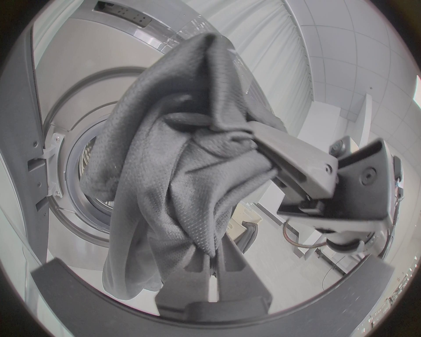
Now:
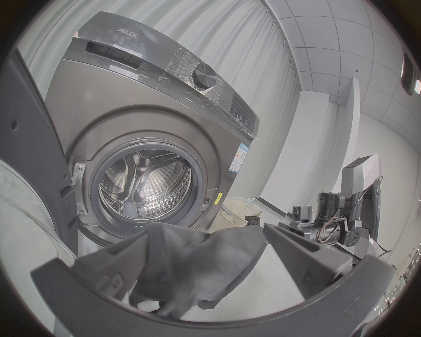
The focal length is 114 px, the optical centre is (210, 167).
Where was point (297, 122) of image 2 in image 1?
[305, 131]
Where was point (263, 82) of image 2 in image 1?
[277, 85]
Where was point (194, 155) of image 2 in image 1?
hidden
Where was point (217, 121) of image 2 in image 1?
hidden
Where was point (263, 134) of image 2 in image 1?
hidden
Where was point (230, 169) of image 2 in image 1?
hidden
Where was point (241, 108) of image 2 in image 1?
[257, 96]
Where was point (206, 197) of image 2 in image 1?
hidden
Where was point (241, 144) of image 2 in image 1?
hidden
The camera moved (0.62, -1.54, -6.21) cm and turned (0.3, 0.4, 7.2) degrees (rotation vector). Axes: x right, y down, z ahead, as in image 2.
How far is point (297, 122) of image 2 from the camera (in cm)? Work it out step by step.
Match in image 1: (305, 131)
Lens distortion: too large to triangulate
Depth ≈ 199.0 cm
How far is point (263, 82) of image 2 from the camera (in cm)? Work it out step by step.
Match in image 1: (277, 85)
Lens distortion: too large to triangulate
Depth ≈ 107.4 cm
